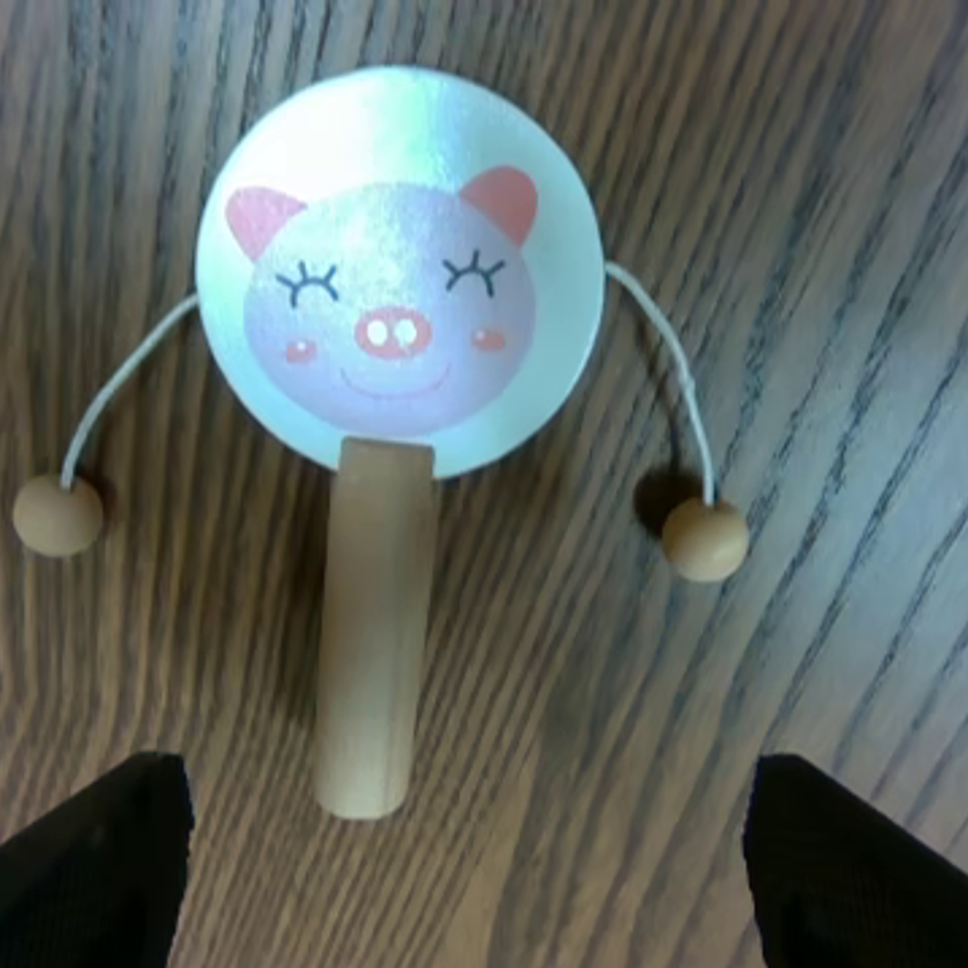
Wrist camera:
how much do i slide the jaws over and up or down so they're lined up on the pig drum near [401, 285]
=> left by 0.6 cm, then up by 4.8 cm
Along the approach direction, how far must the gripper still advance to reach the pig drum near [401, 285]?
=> 3.7 cm
